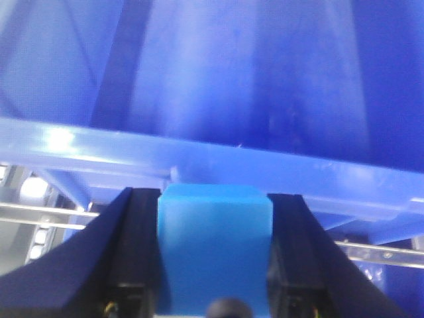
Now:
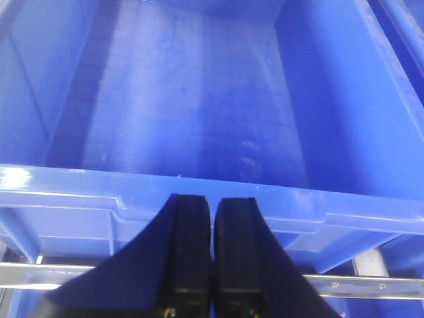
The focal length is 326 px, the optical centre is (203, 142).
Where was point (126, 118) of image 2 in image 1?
[173, 64]
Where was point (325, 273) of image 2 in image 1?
[380, 245]
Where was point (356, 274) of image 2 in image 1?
[415, 248]
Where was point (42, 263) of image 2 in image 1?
[90, 210]
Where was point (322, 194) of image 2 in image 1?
[405, 175]
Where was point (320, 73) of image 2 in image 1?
[401, 17]
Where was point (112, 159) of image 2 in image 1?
[159, 109]
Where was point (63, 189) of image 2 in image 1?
[115, 155]
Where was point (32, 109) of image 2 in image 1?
[79, 54]
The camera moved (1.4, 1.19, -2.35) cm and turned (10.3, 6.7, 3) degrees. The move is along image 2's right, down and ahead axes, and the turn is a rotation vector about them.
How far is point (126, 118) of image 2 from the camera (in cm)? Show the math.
Match in image 1: (173, 64)
Lens distortion: small
Without the rotation = (173, 64) rotated by (-10.3, -6.7, -3) degrees = (133, 126)
Parallax in y = 126 - 118 = 8 px, too small to triangulate
Depth by eye ≈ 41.5 cm
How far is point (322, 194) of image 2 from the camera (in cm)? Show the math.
Match in image 1: (405, 175)
Lens distortion: small
Without the rotation = (405, 175) rotated by (-10.3, -6.7, -3) degrees = (364, 222)
Parallax in x = 364 - 322 = 42 px
Pixels from centre = 364 - 203 = 161 px
Depth = (focal length × move right - pixels from centre × move ahead) / parallax = (326 × 1.4 - 161 × (-2.35)) / 42 = (456.4 - (-378.35)) / 42 = 834.75 / 42 = 19.9 cm
